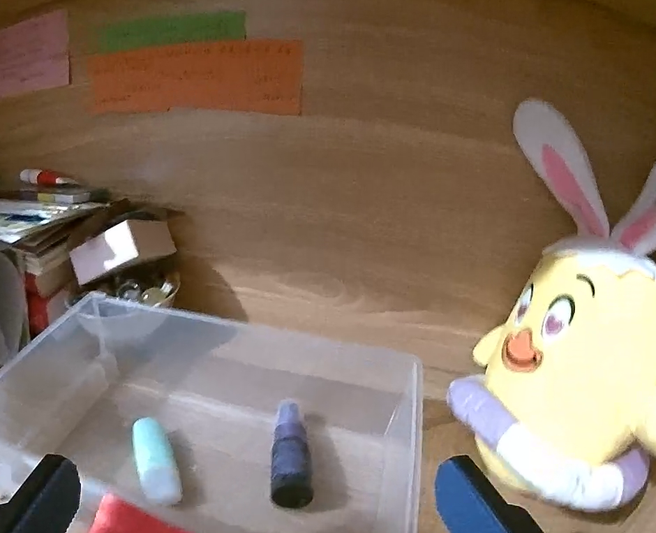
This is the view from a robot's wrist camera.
From where this photo was taken, how far away is the black cap at pixel (289,457) (inches)? Format: JSON
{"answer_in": 9.6}
For this image, determine the depth of the spot at pixel (189,75). Answer in inches. Format: JSON
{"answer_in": 13.4}
I'd like the distance from the camera to the spot at pixel (302,450). Answer in inches. Format: JSON
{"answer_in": 10.0}
What's the distance from my viewpoint to the short light-blue cylindrical tube at pixel (156,461) (inches)? Format: JSON
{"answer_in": 9.3}
depth of the spot at pixel (253,418)
Answer in inches. Format: JSON
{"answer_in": 12.2}
